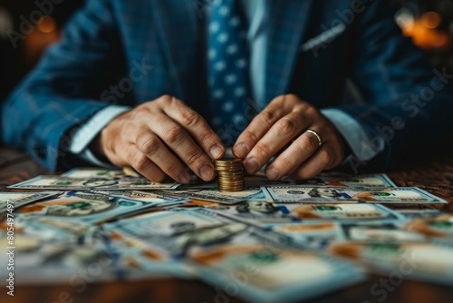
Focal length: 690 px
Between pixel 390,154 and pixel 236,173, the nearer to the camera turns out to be pixel 236,173.
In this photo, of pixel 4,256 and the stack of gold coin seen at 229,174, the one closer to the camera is pixel 4,256.
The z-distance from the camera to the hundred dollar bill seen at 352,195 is 58.0 centimeters.
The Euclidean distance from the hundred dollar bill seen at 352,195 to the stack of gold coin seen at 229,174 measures 10.6 centimeters.
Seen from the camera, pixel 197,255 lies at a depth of 44.3 centimeters.
